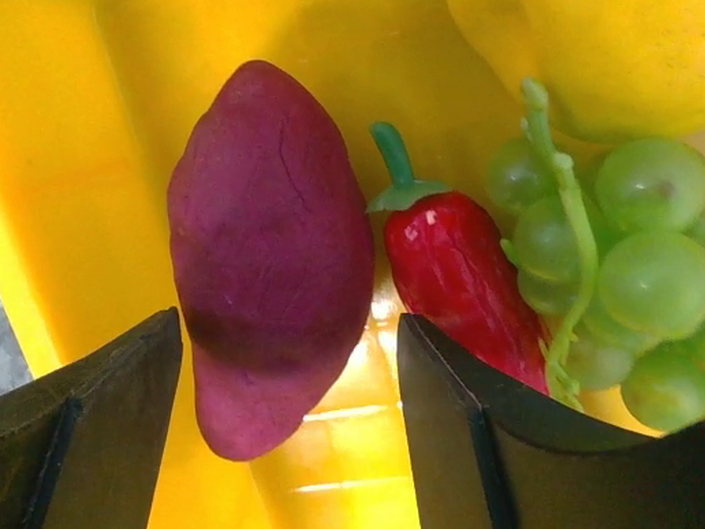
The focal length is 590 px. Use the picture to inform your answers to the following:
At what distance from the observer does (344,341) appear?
0.495 ft

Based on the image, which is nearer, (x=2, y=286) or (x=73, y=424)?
(x=73, y=424)

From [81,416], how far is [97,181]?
3.45 inches

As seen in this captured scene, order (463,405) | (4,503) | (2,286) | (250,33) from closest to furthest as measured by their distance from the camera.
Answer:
(4,503)
(463,405)
(2,286)
(250,33)

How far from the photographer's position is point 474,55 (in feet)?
0.514

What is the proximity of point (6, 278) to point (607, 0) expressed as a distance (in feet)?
0.428

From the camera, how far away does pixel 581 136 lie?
11.5 centimetres

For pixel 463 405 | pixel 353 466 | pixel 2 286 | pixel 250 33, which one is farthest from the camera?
pixel 353 466

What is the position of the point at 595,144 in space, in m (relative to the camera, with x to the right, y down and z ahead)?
(0.046, -0.023, 0.115)

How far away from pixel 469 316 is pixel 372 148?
55 mm

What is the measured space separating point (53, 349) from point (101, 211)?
1.55 inches

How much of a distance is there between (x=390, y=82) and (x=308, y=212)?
52 mm

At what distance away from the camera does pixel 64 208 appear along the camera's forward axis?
14.0 cm

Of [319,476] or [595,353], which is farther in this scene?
[319,476]

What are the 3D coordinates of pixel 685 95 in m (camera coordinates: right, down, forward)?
(0.055, -0.028, 0.100)

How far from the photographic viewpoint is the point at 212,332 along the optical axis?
0.474 ft

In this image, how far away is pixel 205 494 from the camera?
0.579ft

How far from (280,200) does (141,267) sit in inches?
2.20

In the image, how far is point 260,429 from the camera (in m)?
0.160

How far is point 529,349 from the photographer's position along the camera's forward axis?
0.154m

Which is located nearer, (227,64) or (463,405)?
(463,405)

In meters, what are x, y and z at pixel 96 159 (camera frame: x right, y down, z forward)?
(-0.069, -0.028, 0.154)

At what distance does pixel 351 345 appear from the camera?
0.155 meters
